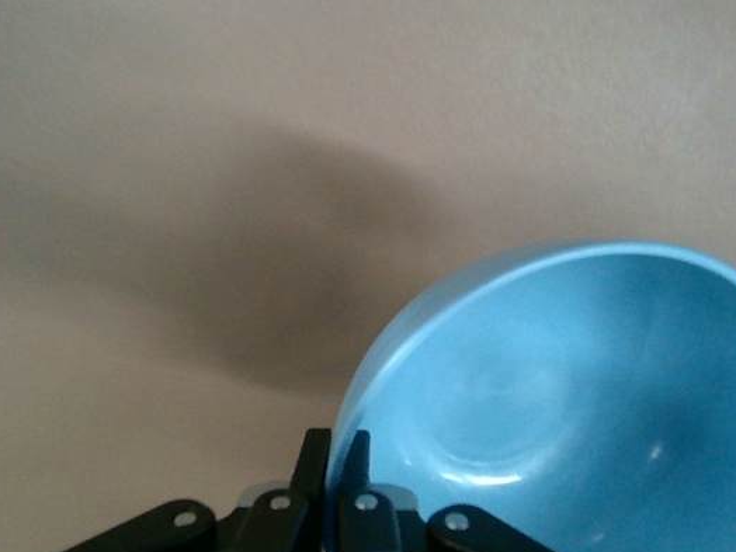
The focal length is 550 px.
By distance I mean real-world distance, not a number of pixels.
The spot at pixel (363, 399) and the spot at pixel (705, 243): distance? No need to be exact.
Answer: That's roughly 26 cm.
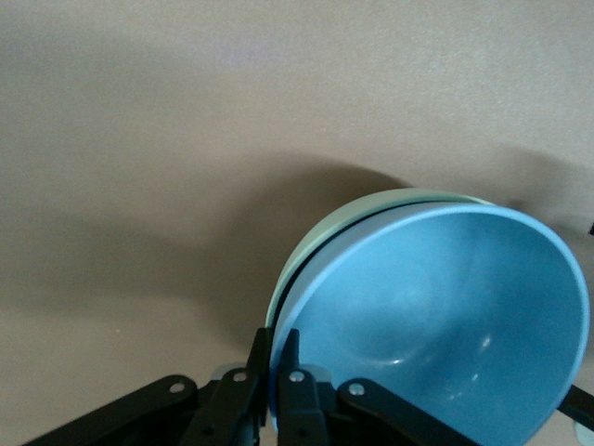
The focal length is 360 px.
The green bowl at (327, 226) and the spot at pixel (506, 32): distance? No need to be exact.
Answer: That's roughly 13 cm.
